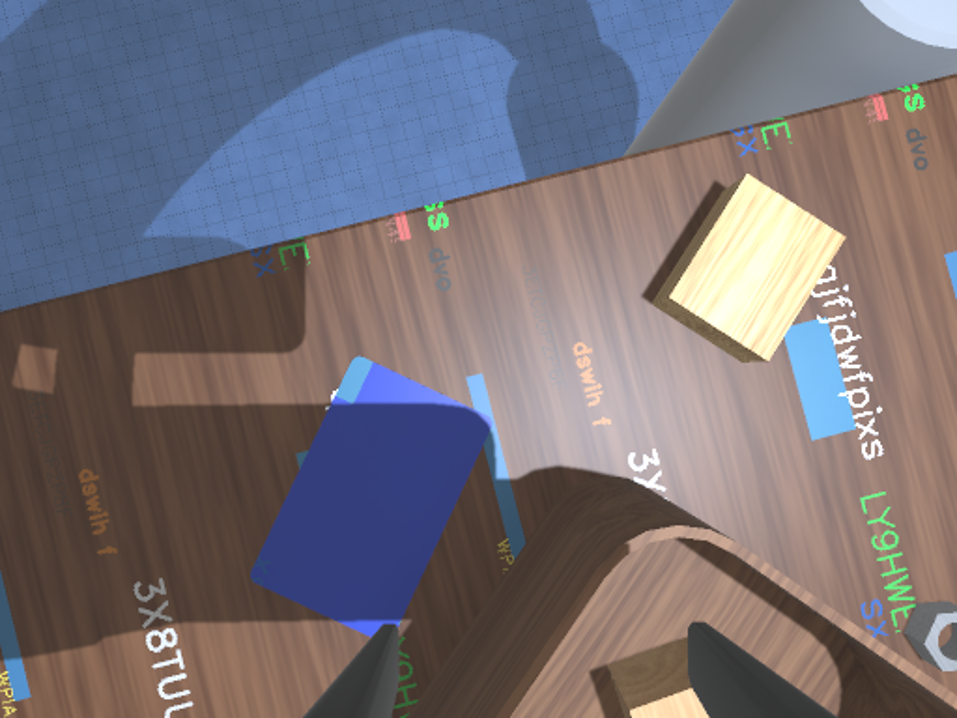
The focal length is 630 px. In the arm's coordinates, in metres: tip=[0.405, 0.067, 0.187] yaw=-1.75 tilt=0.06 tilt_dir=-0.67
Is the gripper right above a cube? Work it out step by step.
Cube: pixel (657, 683)
Where the gripper would land: (503, 510)
Error right in the picture ≈ 0.046 m
Error up in the picture ≈ -0.049 m
Picture right, in the arm's axes = (cos(yaw), sin(yaw)) = (cos(-1.75), sin(-1.75)) = (-0.178, -0.984)
Picture up, in the arm's axes = (-sin(yaw), cos(yaw)) = (0.984, -0.178)
Move = error right × picture right + error up × picture up = 0.046 × (-0.178, -0.984) + (-0.049) × (0.984, -0.178) = (-0.056, -0.037) m
Goal = tip + move = (0.405, 0.067) + (-0.056, -0.037) = (0.349, 0.030) m
Length of the move = √((-0.056)² + (-0.037)²) = 0.067 m
Lined up (within 0.02 m)? 0.067 ≥ 0.02, so no
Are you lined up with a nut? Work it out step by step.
Nut: pixel (928, 631)
Where the gripper would land: (503, 510)
Error right in the picture ≈ 0.143 m
Error up in the picture ≈ -0.039 m
Picture right, in the arm's axes = (cos(yaw), sin(yaw)) = (cos(-1.75), sin(-1.75)) = (-0.178, -0.984)
Picture up, in the arm's axes = (-sin(yaw), cos(yaw)) = (0.984, -0.178)
Move = error right × picture right + error up × picture up = 0.143 × (-0.178, -0.984) + (-0.039) × (0.984, -0.178) = (-0.064, -0.134) m
Goal = tip + move = (0.405, 0.067) + (-0.064, -0.134) = (0.341, -0.067) m
Length of the move = √((-0.064)² + (-0.134)²) = 0.148 m
Lined up (within 0.02 m)? 0.148 ≥ 0.02, so no
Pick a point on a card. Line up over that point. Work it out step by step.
Card: pixel (371, 498)
Where the gripper would land: (503, 510)
Error right in the picture ≈ -0.046 m
Error up in the picture ≈ 0.005 m
Picture right, in the arm's axes = (cos(yaw), sin(yaw)) = (cos(-1.75), sin(-1.75)) = (-0.178, -0.984)
Picture up, in the arm's axes = (-sin(yaw), cos(yaw)) = (0.984, -0.178)
Move = error right × picture right + error up × picture up = -0.046 × (-0.178, -0.984) + 0.005 × (0.984, -0.178) = (0.013, 0.044) m
Goal = tip + move = (0.405, 0.067) + (0.013, 0.044) = (0.418, 0.111) m
Length of the move = √(0.013² + 0.044²) = 0.046 m
Lined up before moving (within 0.02 m)? 0.046 ≥ 0.02, so no
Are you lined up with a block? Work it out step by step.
Block: pixel (748, 270)
Where the gripper would land: (503, 510)
Error right in the picture ≈ 0.079 m
Error up in the picture ≈ 0.081 m
Picture right, in the arm's axes = (cos(yaw), sin(yaw)) = (cos(-1.75), sin(-1.75)) = (-0.178, -0.984)
Picture up, in the arm's axes = (-sin(yaw), cos(yaw)) = (0.984, -0.178)
Move = error right × picture right + error up × picture up = 0.079 × (-0.178, -0.984) + 0.081 × (0.984, -0.178) = (0.066, -0.092) m
Goal = tip + move = (0.405, 0.067) + (0.066, -0.092) = (0.471, -0.025) m
Length of the move = √(0.066² + (-0.092)²) = 0.113 m
Lined up (within 0.02 m)? 0.113 ≥ 0.02, so no
